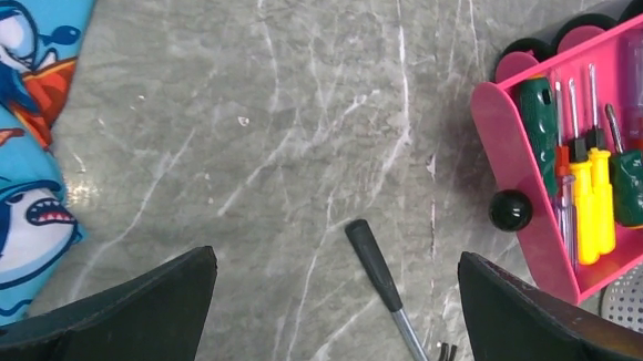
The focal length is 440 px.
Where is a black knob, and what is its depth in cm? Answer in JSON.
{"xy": [509, 210], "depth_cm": 29.5}
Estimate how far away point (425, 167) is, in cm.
38.9
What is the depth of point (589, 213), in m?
0.33
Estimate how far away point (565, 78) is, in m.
0.31
